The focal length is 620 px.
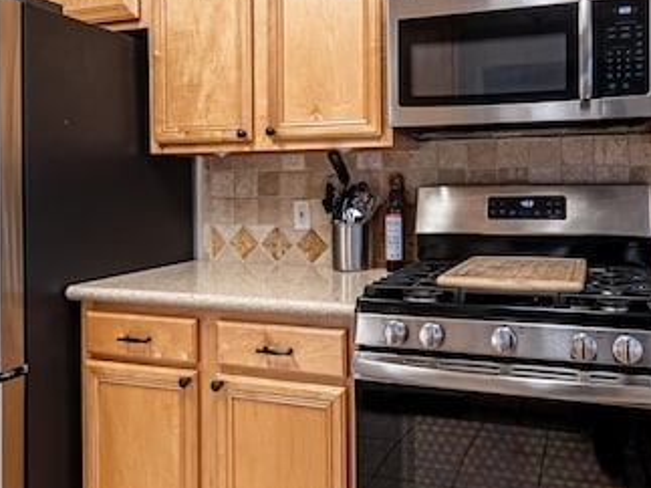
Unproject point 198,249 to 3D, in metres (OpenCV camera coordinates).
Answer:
(-0.48, 0.01, 2.53)

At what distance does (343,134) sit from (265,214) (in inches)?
25.3

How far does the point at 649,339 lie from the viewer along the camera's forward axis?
4.14 feet

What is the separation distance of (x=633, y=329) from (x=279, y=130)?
119 centimetres

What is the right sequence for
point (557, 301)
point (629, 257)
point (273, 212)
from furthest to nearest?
point (273, 212) > point (629, 257) > point (557, 301)

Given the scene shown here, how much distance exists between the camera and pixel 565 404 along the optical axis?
1.36 meters

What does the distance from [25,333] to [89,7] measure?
112 cm

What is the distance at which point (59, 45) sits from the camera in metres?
1.86

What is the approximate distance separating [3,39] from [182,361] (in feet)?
3.23

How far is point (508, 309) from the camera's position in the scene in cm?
139

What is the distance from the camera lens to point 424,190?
2022 mm

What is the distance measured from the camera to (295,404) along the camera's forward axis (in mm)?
1696

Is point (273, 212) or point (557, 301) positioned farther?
point (273, 212)

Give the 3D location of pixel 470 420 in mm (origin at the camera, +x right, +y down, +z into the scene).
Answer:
(343, 406, 1464)

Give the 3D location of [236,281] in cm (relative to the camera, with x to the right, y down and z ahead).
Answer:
(-27, 11, 200)

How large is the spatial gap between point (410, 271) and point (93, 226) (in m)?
1.00

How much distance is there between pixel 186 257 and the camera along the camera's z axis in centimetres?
249

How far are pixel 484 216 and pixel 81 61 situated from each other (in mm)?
1333

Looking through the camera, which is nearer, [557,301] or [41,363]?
[557,301]

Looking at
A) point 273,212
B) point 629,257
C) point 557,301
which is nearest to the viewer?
point 557,301

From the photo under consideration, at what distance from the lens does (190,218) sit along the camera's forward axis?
2496mm

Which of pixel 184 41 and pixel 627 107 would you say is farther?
pixel 184 41

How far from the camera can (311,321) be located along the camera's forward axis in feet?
5.45
